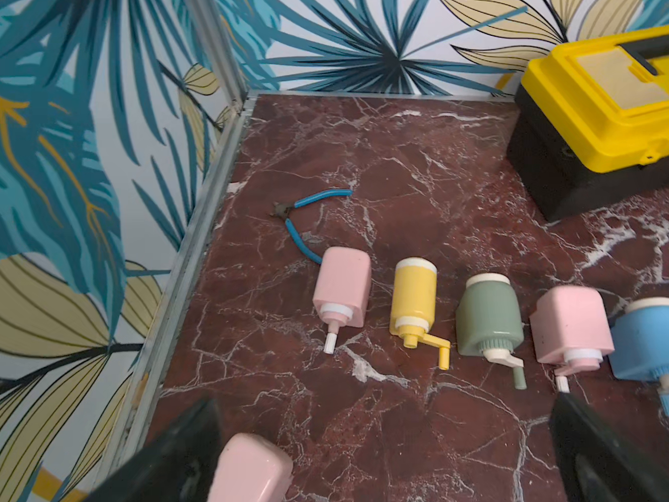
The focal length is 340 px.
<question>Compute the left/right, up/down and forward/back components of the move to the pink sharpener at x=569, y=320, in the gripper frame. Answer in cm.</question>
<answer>19.1 right, 16.4 down and 20.6 forward</answer>
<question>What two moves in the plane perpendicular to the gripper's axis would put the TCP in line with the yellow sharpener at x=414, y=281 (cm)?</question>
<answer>3.1 right and 13.6 down</answer>
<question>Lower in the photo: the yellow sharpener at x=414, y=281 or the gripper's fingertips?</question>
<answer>the gripper's fingertips</answer>
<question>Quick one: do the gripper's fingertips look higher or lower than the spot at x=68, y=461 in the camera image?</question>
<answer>higher</answer>
